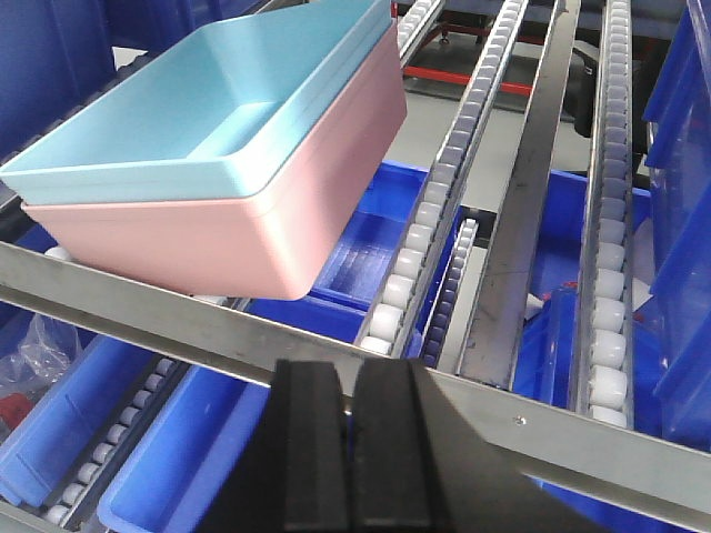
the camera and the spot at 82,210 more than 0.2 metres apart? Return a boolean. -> True
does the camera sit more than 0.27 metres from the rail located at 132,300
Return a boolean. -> True
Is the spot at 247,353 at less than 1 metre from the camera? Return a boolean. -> True
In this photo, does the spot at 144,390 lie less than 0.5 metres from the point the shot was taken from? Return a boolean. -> False
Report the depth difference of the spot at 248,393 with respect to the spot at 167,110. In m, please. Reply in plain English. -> Subtracting the depth of the spot at 167,110 from that of the spot at 248,393 gives 0.352 metres.
